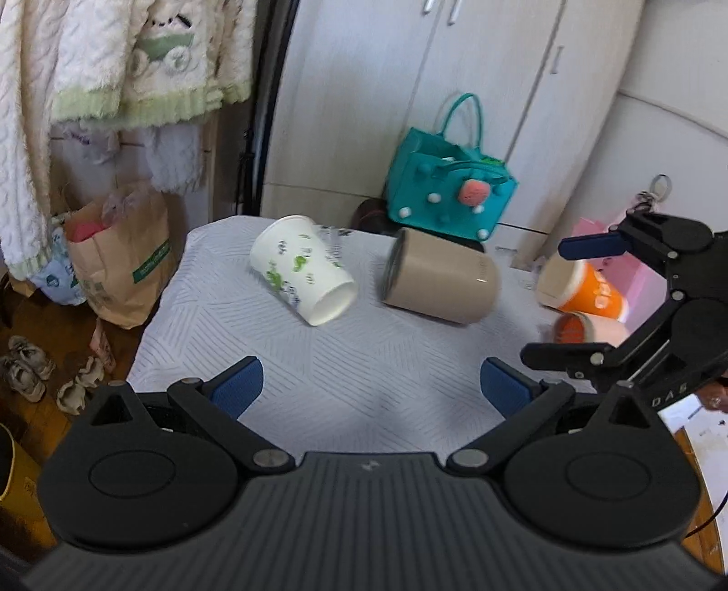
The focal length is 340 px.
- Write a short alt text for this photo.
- Cup-like objects lie on a white-covered table in front of a robotic gripper.
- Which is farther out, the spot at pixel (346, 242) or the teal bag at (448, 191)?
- The teal bag at (448, 191)
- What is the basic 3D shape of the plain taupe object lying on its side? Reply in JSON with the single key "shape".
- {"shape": "cylinder"}
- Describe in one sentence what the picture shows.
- A black gripper with blue pads faces a table with a white cover, several cup-like objects lying on their sides and a teal bag, with pale cupboards behind and clothes hanging on the left.
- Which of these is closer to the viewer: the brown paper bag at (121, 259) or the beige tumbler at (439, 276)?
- The beige tumbler
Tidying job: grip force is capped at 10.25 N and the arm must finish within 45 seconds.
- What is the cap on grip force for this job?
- 10.25 N
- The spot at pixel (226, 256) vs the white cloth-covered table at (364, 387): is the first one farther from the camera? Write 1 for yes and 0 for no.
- 1
